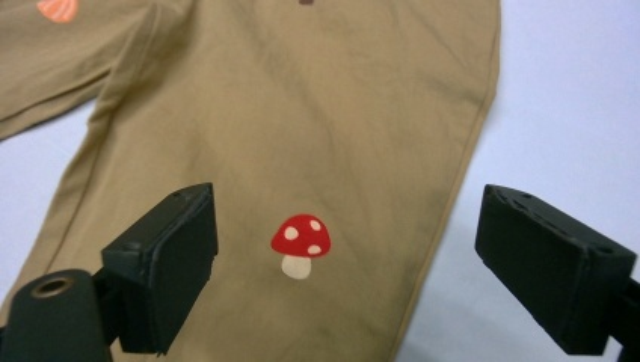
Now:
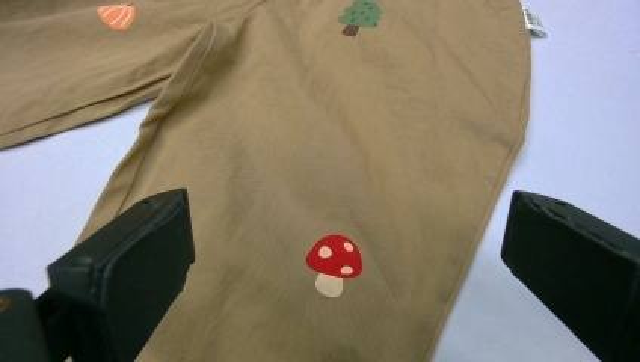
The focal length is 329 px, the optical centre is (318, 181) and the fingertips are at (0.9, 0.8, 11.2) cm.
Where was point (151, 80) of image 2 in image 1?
[101, 72]
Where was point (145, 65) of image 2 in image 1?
[92, 57]
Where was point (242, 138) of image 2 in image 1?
[199, 123]
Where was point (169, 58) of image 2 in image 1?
[117, 46]
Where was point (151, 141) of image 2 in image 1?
[104, 136]
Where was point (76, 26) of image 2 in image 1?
[16, 23]
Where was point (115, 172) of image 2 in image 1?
[66, 173]
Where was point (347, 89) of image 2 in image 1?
[307, 61]
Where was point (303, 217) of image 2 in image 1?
[267, 199]
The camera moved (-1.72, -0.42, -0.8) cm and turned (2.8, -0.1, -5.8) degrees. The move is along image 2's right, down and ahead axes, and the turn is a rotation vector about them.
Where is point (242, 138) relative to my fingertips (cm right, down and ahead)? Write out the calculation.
In image 1: (199, 123)
Lens distortion: small
Without the rotation = (199, 123) rotated by (-2.8, 0.1, 5.8) degrees = (206, 128)
Parallax in x = 206 − 242 = -36 px
Pixels from centre = 206 − 318 = -112 px
Depth = (focal length × move right − pixels from centre × move ahead) ÷ parallax = (329 × (-1.72) − (-112) × (-0.8)) ÷ (-36) = (-565.88 − 89.6) ÷ (-36) = -655.48 ÷ (-36) = 18.2 cm
Right of the camera = (x − centre x) × depth ÷ focal length = (242 − 318) × 18.2 ÷ 329 = -4.2 cm
Down from the camera = (y − centre y) × depth ÷ focal length = (138 − 181) × 18.2 ÷ 329 = -2.4 cm
Offset = (right, down, depth) − fingertips = (-4.2, -2.4, 18.2) − (0.9, 0.8, 11.2) = (-5.1, -3.2, 7.0) cm
Would the fingertips close on that exact spot? no
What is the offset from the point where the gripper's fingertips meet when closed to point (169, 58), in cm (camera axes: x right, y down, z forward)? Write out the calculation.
In image 1: (117, 46)
Lens distortion: small
Without the rotation = (117, 46) rotated by (-2.8, 0.1, 5.8) degrees = (135, 46)
Parallax in x = 135 − 169 = -34 px
Pixels from centre = 135 − 318 = -183 px
Depth = (focal length × move right − pixels from centre × move ahead) ÷ parallax = (329 × (-1.72) − (-183) × (-0.8)) ÷ (-34) = (-565.88 − 146.4) ÷ (-34) = -712.28 ÷ (-34) = 20.9 cm
Right of the camera ≈ -9.5 cm
Down from the camera ≈ -8.0 cm
Offset = (right, down, depth) − fingertips = (-9.5, -8.0, 20.9) − (0.9, 0.8, 11.2) = (-10.4, -8.8, 9.7) cm
Would the fingertips close on that exact spot? no
